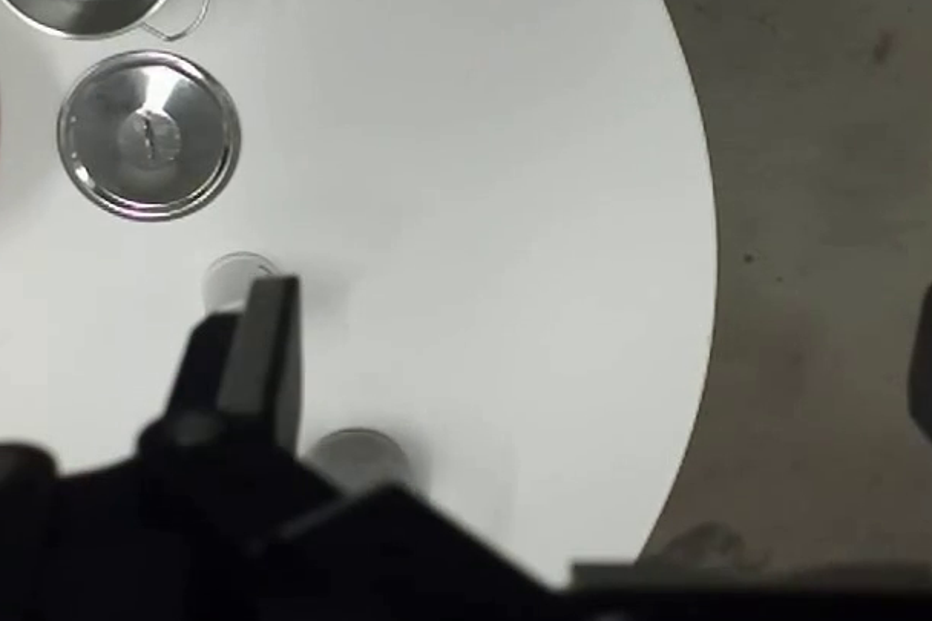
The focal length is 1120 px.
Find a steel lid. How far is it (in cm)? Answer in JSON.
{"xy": [149, 124], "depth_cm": 61.9}
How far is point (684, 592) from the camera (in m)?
0.098
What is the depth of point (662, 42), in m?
0.624
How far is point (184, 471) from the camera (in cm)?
10.9
